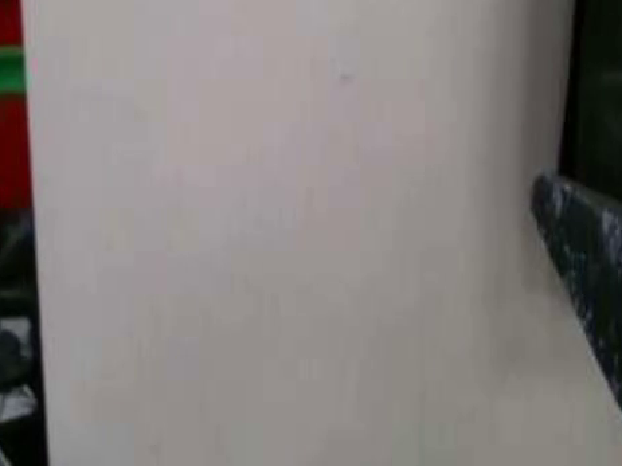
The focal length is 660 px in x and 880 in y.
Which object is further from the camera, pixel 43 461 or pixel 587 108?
pixel 43 461

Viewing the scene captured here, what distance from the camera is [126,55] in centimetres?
52.9

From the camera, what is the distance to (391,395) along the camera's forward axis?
1.839ft

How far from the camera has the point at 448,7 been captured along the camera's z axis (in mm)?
507

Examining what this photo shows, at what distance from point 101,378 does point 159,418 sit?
0.059 metres

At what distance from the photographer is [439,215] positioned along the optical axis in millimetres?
533

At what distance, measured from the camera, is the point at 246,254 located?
1.800 ft

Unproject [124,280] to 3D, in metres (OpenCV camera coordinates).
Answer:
(-0.164, 0.032, 0.560)

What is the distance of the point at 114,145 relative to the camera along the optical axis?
542 mm

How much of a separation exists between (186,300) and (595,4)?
345mm

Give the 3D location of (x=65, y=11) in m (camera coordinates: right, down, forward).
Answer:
(-0.209, -0.141, 0.527)

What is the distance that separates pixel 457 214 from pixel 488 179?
30 mm

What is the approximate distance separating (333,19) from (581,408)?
29.4 centimetres

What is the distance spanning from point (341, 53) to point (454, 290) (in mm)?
165

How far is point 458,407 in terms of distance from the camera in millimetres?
558

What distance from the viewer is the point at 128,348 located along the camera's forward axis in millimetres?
570

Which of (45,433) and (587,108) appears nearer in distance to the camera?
(587,108)

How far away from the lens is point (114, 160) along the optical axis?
1.785 feet

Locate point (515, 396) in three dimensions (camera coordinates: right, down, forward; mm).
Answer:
(155, 95, 554)

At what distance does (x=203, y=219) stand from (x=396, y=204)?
15.7 cm
